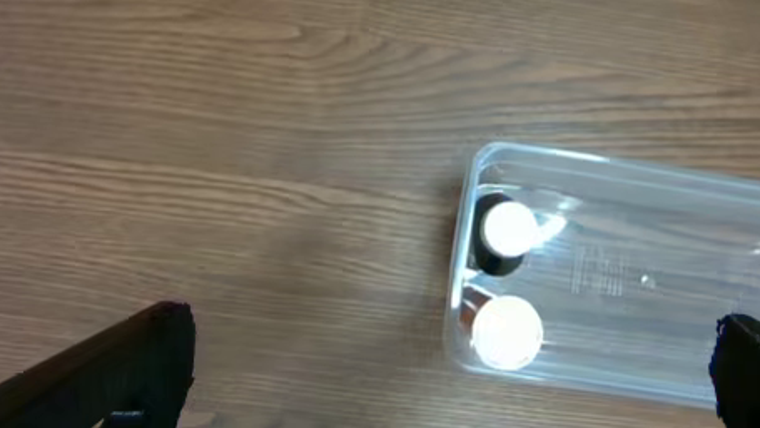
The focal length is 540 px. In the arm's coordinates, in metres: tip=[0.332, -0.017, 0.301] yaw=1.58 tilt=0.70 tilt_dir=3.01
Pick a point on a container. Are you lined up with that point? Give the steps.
Container: pixel (670, 246)
Where the gripper would land if it went straight down: (397, 286)
Gap right in the image ≈ 0.211 m
Gap up in the image ≈ 0.030 m
Image right, in the arm's axes = (cos(yaw), sin(yaw)) = (cos(1.58), sin(1.58)) = (-0.009, 1.000)
Image up, in the arm's axes = (-sin(yaw), cos(yaw)) = (-1.000, -0.009)
Move = gap right × image right + gap up × image up = 0.211 × (-0.009, 1.000) + 0.030 × (-1.000, -0.009) = (-0.032, 0.211) m
Target = tip + move = (0.332, -0.017) + (-0.032, 0.211) = (0.300, 0.194) m
Length of the move = √((-0.032)² + 0.211²) = 0.213 m
Lined up (within 0.02 m)? 0.213 ≥ 0.02, so no
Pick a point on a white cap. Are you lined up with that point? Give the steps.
White cap: pixel (506, 325)
Where the gripper would land if it went straight down: (397, 286)
Gap right in the image ≈ 0.049 m
Gap up in the image ≈ -0.014 m
Image right, in the arm's axes = (cos(yaw), sin(yaw)) = (cos(1.58), sin(1.58)) = (-0.009, 1.000)
Image up, in the arm's axes = (-sin(yaw), cos(yaw)) = (-1.000, -0.009)
Move = gap right × image right + gap up × image up = 0.049 × (-0.009, 1.000) + (-0.014) × (-1.000, -0.009) = (0.014, 0.049) m
Target = tip + move = (0.332, -0.017) + (0.014, 0.049) = (0.346, 0.032) m
Length of the move = √(0.014² + 0.049²) = 0.051 m
Lined up (within 0.02 m)? 0.051 ≥ 0.02, so no
